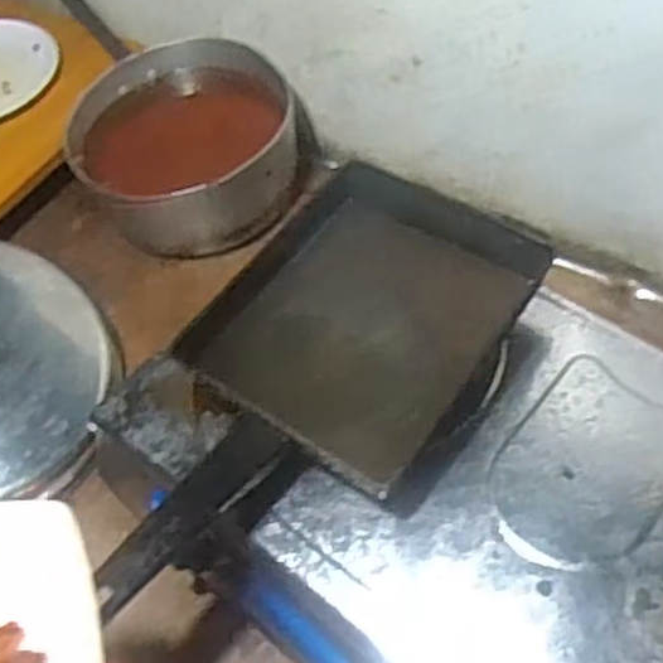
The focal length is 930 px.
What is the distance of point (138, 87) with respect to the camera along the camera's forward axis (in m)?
0.99

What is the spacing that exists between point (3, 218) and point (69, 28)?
0.823 feet

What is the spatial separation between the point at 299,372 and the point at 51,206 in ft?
1.42

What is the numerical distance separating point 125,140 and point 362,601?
0.57 metres

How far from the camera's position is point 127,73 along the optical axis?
3.221ft

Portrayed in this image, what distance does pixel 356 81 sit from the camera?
92.6cm

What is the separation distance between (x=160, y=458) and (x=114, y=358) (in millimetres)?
177

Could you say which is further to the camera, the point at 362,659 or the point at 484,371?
the point at 484,371

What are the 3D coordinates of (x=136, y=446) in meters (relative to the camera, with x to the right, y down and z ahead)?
(-0.154, 0.091, 0.747)

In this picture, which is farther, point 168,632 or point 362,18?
point 362,18

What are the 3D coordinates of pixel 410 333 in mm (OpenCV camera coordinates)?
(64, 1, 748)

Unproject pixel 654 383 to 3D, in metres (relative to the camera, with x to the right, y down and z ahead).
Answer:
(0.251, 0.040, 0.717)

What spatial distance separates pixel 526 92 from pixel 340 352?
296 millimetres

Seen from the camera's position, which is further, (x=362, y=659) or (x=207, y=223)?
(x=207, y=223)

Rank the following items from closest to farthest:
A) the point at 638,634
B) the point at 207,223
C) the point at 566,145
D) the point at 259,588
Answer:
the point at 638,634
the point at 259,588
the point at 566,145
the point at 207,223

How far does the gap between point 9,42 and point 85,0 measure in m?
0.10

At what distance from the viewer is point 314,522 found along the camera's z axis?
691 millimetres

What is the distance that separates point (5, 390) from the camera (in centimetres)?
83.1

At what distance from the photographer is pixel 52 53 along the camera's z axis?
107.5 cm

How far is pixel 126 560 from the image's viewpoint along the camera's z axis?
619 millimetres

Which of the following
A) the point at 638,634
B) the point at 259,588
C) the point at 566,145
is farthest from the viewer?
the point at 566,145

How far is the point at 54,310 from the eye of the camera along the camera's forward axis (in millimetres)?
877

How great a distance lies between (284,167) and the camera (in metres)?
0.94
